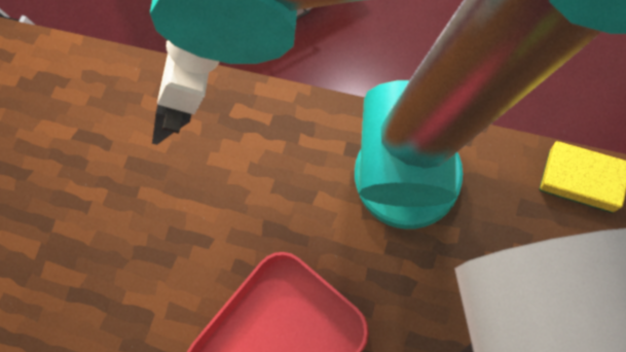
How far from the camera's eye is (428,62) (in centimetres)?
45.4

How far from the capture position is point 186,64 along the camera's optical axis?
0.506m

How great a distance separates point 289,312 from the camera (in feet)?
2.427

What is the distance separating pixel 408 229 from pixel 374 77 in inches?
41.25

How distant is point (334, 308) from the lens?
73.2 cm

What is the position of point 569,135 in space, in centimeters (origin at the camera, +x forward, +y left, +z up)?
(157.6, -72.9, 11.5)

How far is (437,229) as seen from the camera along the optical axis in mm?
743

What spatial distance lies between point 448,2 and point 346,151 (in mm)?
1159

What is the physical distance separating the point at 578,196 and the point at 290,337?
1.327 ft

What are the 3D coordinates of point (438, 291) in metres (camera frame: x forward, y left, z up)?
(0.720, -0.160, -0.147)

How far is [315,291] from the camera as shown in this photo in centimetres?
74.2

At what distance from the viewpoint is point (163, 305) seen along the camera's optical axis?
0.772 metres

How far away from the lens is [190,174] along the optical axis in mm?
821

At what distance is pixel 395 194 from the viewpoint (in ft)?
2.053

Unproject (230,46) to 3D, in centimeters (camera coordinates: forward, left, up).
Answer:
(44.1, 6.5, 10.2)
